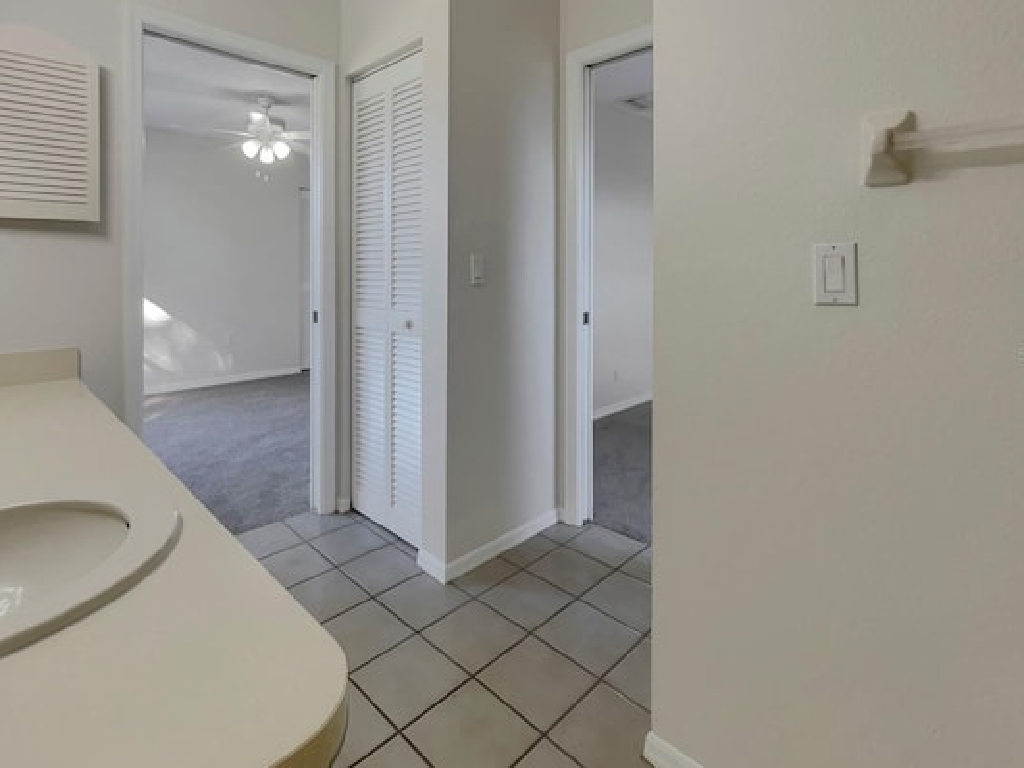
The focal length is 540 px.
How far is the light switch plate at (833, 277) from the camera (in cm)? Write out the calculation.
Edges: (836, 243), (836, 306)
Physical span ≈ 11.5 cm
Span in the image = 306 − 243 = 63 px
Distance = focal length × physical span ÷ span in the image = 540 × 11.5 ÷ 63 = 98.6 cm
